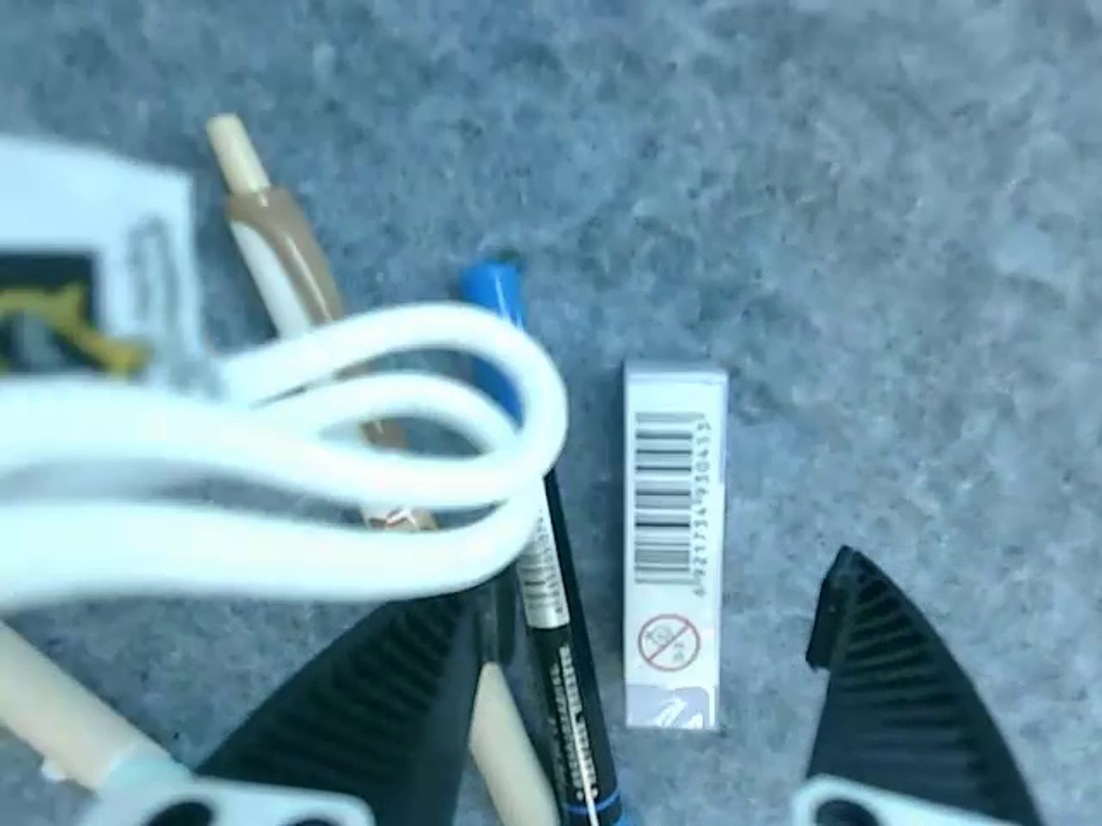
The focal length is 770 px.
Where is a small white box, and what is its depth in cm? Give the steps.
Position in the image: (675, 517)
Endpoints: (669, 728), (675, 368)
Span in the image = √((675 − 669)² + (728 − 368)²) = 360 px
True span ≈ 6.2 cm
Depth = focal length × true span / span in the image = 770 × 6.2 / 360 = 13.3 cm
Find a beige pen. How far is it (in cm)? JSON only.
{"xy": [284, 257], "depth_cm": 12.4}
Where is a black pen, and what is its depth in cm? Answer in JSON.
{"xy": [565, 689], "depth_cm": 13.7}
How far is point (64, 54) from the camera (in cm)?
12.4
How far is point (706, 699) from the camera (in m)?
0.131
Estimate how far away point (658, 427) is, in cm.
12.0
